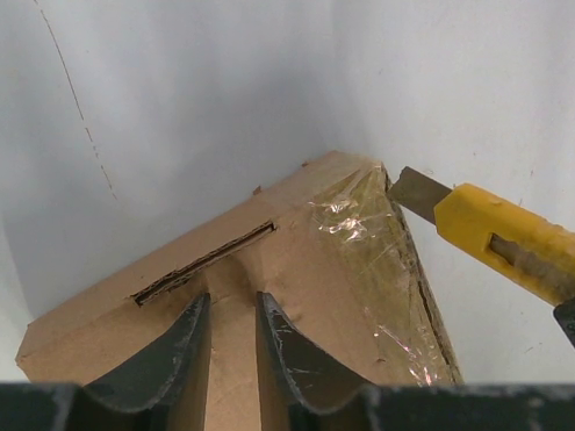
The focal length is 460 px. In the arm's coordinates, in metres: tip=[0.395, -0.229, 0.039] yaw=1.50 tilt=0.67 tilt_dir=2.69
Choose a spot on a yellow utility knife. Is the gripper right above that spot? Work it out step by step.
Yellow utility knife: at (553, 263)
Spot straight below the gripper: (230, 292)
Gap right in the picture ≈ 0.063 m
Gap up in the picture ≈ 0.022 m
Picture right, in the arm's axes = (cos(yaw), sin(yaw)) = (cos(1.50), sin(1.50)) = (0.071, 0.997)
Picture up, in the arm's axes = (-sin(yaw), cos(yaw)) = (-0.997, 0.071)
Move = gap right * picture right + gap up * picture up = 0.063 * (0.071, 0.997) + 0.022 * (-0.997, 0.071) = (-0.017, 0.064) m
New position = tip + move = (0.395, -0.229) + (-0.017, 0.064) = (0.378, -0.165) m
Length of the move = sqrt((-0.017)^2 + 0.064^2) = 0.066 m
Lined up (within 0.02 m)? 0.066 >= 0.02, so no
